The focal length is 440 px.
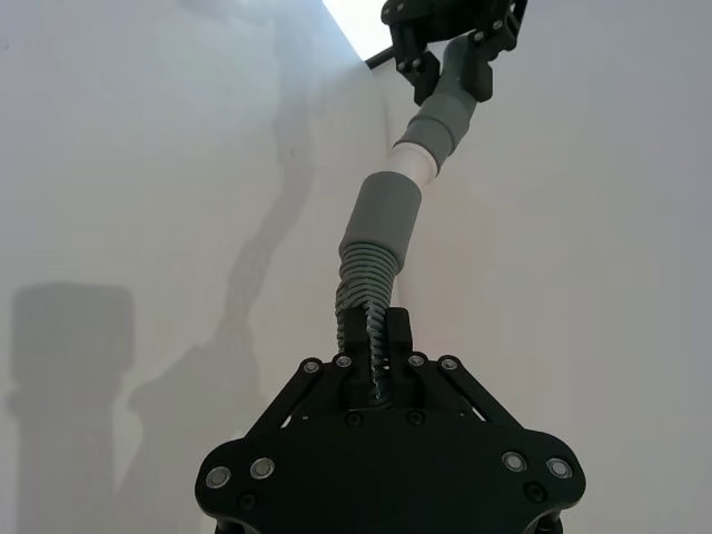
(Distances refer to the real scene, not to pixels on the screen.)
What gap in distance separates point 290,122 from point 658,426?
46.9 centimetres

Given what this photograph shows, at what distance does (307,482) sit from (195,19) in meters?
0.398

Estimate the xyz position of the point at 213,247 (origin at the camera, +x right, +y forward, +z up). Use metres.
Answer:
(-0.103, 0.310, 0.014)

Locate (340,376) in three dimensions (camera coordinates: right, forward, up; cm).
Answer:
(-0.6, 14.6, -3.6)

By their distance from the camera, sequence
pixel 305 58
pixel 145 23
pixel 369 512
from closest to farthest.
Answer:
1. pixel 369 512
2. pixel 145 23
3. pixel 305 58

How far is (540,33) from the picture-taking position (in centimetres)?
61.8

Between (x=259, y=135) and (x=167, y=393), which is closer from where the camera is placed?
(x=167, y=393)

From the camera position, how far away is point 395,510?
9.7 cm

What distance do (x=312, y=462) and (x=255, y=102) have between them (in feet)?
1.180

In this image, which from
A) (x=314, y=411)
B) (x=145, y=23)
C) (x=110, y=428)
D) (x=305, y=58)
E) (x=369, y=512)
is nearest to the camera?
(x=369, y=512)

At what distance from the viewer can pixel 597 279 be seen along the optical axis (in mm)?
490

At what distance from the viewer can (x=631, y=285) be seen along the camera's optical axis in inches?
18.55

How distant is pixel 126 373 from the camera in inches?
9.49

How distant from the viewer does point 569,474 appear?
0.106 metres

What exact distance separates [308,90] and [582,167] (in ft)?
1.143

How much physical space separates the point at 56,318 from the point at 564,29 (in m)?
0.682

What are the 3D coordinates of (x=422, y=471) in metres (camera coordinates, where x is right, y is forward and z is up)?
(0.015, 0.104, -0.049)

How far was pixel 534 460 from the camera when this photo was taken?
0.107 metres

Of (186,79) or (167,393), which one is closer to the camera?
(167,393)

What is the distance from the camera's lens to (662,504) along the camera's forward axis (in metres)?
0.408

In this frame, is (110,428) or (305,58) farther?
(305,58)

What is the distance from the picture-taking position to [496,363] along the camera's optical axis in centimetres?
52.0

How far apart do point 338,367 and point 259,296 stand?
0.193 meters
